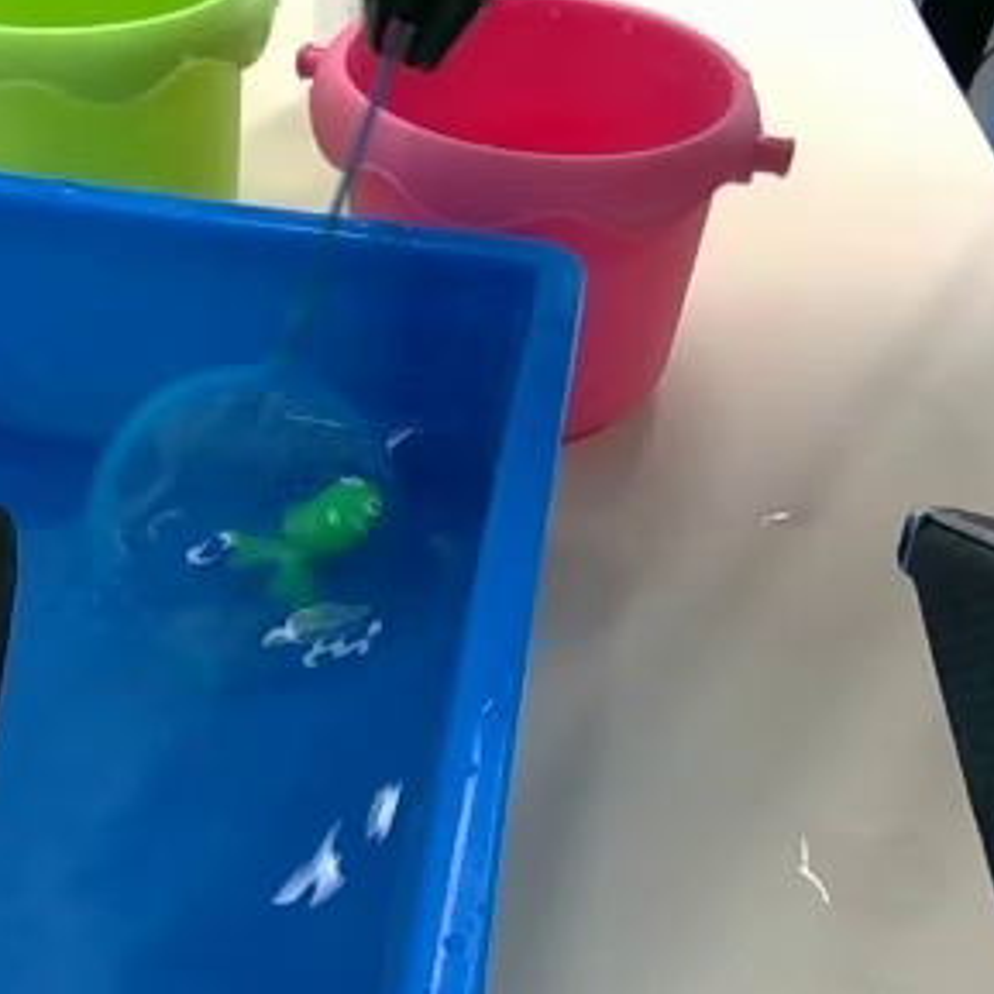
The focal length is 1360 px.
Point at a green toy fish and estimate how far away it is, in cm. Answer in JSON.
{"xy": [328, 524], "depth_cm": 29.5}
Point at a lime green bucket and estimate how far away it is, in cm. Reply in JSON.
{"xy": [91, 63], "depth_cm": 33.0}
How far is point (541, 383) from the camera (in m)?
0.244
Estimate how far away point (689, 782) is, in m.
0.267
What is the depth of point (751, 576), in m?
0.320
